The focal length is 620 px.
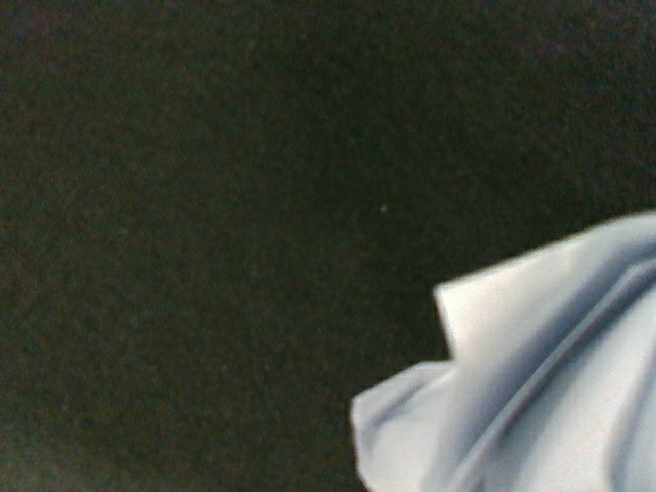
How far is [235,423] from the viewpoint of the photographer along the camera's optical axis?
0.081 metres

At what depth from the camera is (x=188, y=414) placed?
0.081m

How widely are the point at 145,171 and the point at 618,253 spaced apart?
0.203 ft

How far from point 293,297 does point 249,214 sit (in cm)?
1.2

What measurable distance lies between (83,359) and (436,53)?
0.060 meters

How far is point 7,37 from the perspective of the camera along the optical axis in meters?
0.081

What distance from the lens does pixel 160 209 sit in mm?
81

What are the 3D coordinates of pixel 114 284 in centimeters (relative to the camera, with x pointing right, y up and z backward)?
(-2.8, -0.5, -8.1)

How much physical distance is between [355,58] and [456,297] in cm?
3.4

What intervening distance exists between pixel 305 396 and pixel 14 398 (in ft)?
0.124

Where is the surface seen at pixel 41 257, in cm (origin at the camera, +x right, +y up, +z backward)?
(-3.7, -0.1, -8.2)

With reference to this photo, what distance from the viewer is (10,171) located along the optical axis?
8.2cm

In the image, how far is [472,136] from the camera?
0.080 metres

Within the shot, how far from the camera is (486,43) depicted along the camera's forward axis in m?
0.080

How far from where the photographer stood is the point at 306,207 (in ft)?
0.265

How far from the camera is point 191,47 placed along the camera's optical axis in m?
0.081

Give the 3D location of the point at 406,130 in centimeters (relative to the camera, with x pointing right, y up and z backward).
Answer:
(1.0, 1.5, -8.1)
